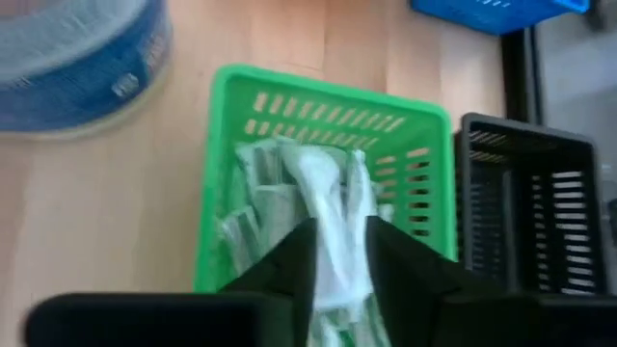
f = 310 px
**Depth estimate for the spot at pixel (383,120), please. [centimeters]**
16.2 centimeters.

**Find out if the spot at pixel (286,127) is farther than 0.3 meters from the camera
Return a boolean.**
False

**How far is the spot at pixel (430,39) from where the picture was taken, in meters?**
0.239 meters.

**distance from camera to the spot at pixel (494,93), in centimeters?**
25.6 centimeters.

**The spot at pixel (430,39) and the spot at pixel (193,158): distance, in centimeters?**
19.6 centimeters.

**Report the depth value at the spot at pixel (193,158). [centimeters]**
16.5 centimeters.

